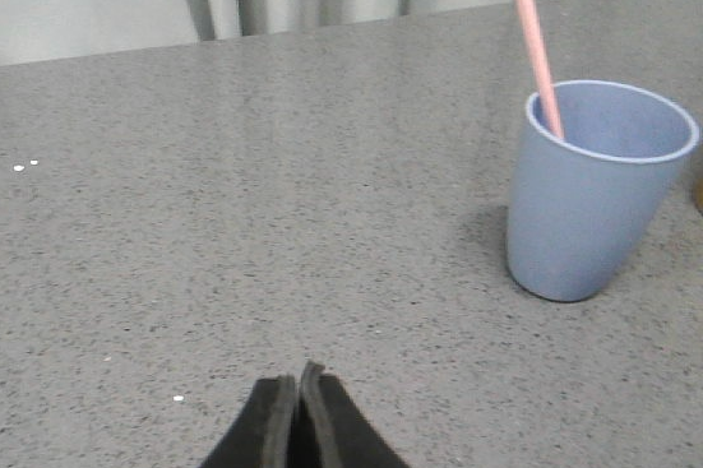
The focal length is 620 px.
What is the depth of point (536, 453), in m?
0.29
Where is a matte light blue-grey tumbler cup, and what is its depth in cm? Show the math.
Pixel: (588, 191)
Edge pixels: (520, 148), (647, 224)
Apparent size = sqrt((647 - 520)^2 + (224 - 148)^2) = 148 px
Actual size: about 7.1 cm
Distance from the camera = focal length * actual size / apparent size = 620 * 7.1 / 148 = 29.7 cm
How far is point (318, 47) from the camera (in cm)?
61.3
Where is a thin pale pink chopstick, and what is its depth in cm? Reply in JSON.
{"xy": [540, 70], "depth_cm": 31.6}
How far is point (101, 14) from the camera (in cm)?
58.2
